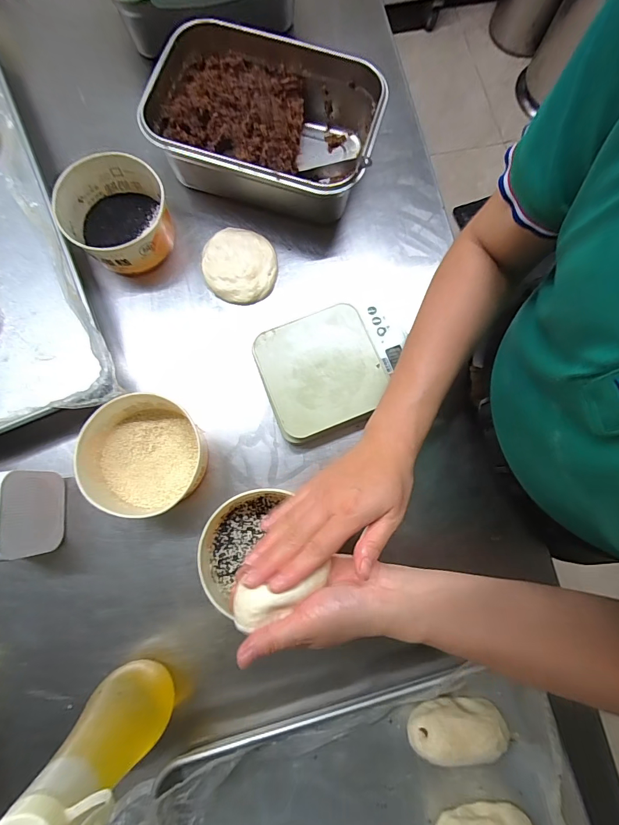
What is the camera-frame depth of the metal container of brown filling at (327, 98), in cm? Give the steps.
Opposite edges: (145, 85), (372, 152)
Real size across the line of sight ≈ 30.8 cm
Size in the image = √((372 − 145)² + (152 − 85)²) = 237 px
Focal length ≈ 380 px
Distance from the camera = focal length × real size / size in the image = 380 × 30.8 / 237 = 49.4 cm
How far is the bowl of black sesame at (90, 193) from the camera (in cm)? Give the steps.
Opposite edges: (119, 152), (119, 274)
Real size across the line of sight ≈ 16.1 cm
Size in the image = 274 − 152 = 122 px
Distance from the camera = focal length × real size / size in the image = 380 × 16.1 / 122 = 50.1 cm
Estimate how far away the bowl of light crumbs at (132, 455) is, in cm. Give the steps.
Opposite edges: (74, 455), (207, 455)
Real size across the line of sight ≈ 15.3 cm
Size in the image = 207 − 74 = 133 px
Distance from the camera = focal length × real size / size in the image = 380 × 15.3 / 133 = 43.7 cm
